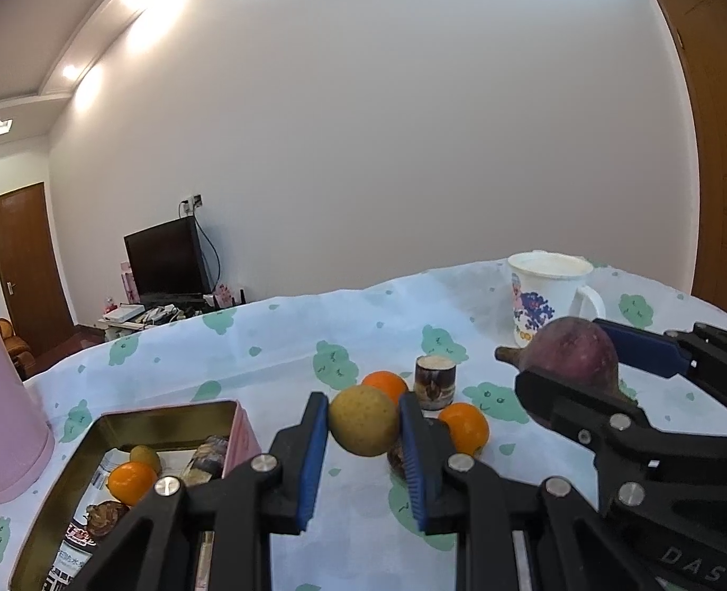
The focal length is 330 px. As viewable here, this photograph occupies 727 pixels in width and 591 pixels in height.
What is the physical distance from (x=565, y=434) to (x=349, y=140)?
4.488 ft

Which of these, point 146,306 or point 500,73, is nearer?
point 500,73

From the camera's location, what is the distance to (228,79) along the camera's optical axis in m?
1.315

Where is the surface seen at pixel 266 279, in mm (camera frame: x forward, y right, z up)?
(1602, -493, 84)

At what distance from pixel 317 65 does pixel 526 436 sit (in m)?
1.533

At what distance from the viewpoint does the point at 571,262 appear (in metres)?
0.312

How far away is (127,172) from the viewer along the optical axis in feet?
5.760

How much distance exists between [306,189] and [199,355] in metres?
1.196

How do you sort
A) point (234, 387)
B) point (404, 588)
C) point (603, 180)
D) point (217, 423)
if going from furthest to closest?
point (603, 180) → point (234, 387) → point (217, 423) → point (404, 588)

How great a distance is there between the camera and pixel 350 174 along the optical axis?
1.300 m

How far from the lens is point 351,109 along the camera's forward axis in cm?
120.4

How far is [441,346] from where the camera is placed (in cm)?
35.7

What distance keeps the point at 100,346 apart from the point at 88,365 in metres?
0.035

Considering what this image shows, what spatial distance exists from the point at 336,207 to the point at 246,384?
1.156 m

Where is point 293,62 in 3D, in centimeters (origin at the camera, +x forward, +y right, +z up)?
(119.6, -32.2, 109.4)

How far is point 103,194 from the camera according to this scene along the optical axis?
6.359 feet

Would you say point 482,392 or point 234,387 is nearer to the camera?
point 482,392

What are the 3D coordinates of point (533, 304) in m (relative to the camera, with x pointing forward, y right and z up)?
(0.297, 0.173, -0.006)

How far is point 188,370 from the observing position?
12.19 inches

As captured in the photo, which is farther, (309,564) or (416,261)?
(416,261)

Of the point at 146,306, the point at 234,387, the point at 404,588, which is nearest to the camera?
the point at 404,588

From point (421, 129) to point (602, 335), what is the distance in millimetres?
1248

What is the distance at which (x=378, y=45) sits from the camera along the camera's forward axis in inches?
42.14
